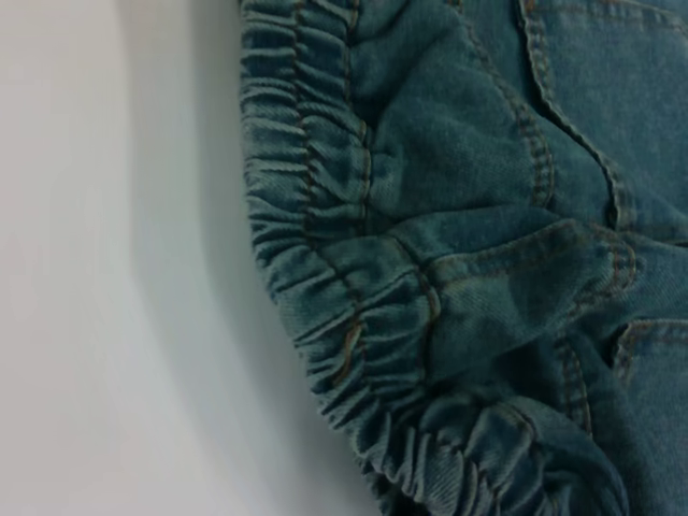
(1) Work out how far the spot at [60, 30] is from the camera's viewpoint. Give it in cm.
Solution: 18.5 cm from the camera.
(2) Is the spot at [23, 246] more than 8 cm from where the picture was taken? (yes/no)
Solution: yes
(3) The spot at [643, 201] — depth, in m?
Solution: Depth: 0.263 m.
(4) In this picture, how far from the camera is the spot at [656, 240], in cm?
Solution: I'd estimate 25.8 cm.
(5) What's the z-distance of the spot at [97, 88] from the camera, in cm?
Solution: 18.7 cm.
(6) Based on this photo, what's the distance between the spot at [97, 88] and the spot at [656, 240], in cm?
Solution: I'd say 20.9 cm.
